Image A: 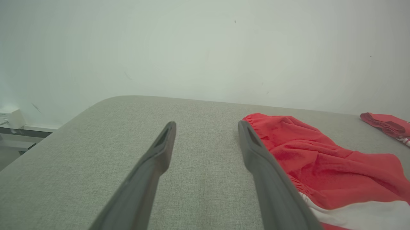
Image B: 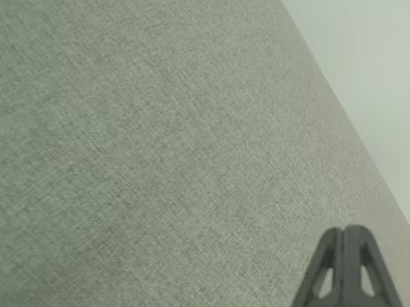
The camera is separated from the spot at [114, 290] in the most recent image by 7 inches.
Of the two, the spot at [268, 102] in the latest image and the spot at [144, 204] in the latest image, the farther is the spot at [268, 102] in the latest image.
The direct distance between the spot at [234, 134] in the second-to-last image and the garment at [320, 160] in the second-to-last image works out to 6 inches.
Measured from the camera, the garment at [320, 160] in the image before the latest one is 9 inches away.
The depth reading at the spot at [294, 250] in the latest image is 10 inches.
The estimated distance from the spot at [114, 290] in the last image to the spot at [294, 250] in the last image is 4 inches.
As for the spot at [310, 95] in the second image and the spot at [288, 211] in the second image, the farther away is the spot at [310, 95] in the second image.
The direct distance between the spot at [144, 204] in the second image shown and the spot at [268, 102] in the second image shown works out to 5 inches.
